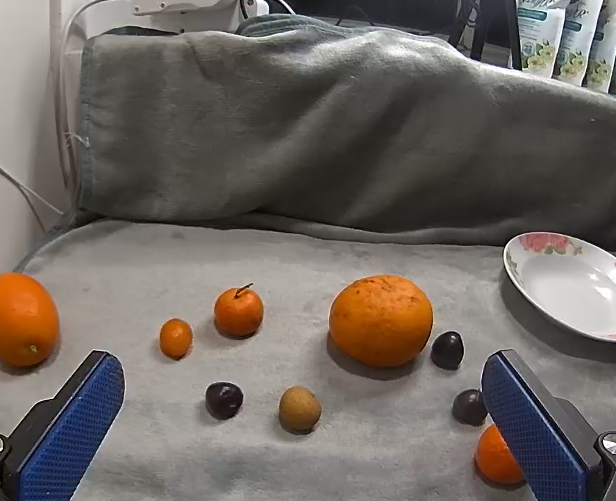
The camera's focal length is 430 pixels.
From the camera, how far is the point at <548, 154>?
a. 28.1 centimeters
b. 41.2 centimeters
b.
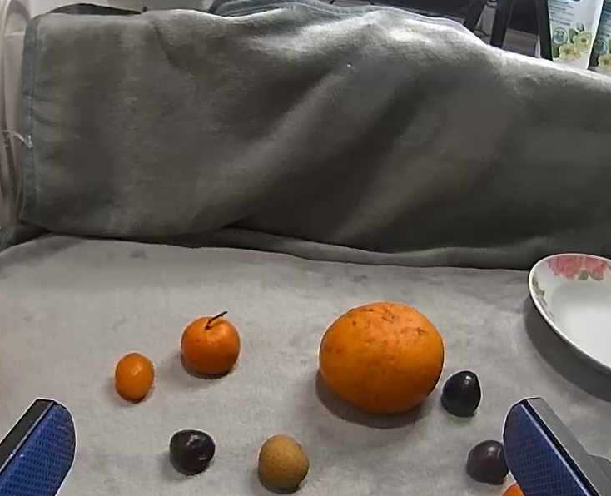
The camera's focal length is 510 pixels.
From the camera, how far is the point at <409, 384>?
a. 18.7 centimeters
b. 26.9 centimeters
b.
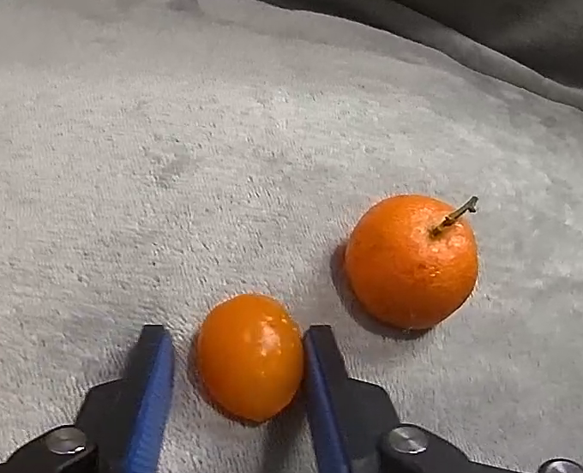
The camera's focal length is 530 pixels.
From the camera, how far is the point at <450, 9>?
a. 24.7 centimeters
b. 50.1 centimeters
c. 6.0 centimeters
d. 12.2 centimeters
a.
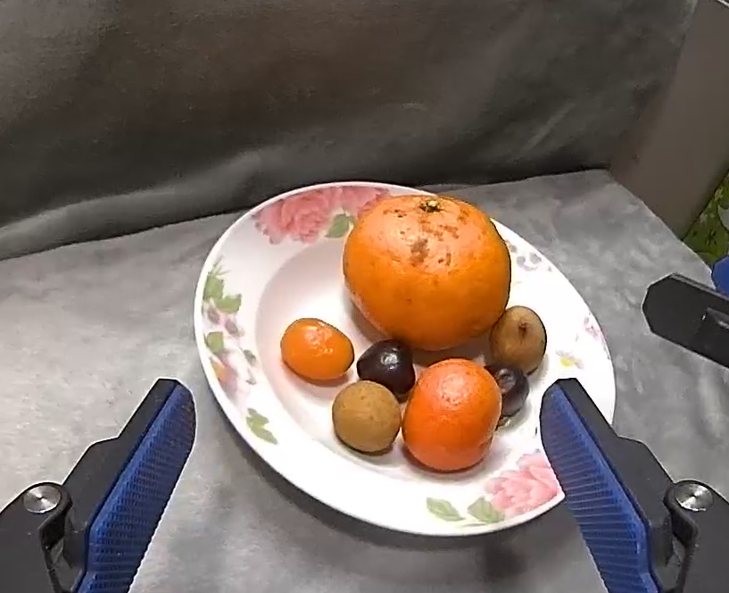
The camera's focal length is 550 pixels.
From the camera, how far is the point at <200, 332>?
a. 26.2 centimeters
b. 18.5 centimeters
b.
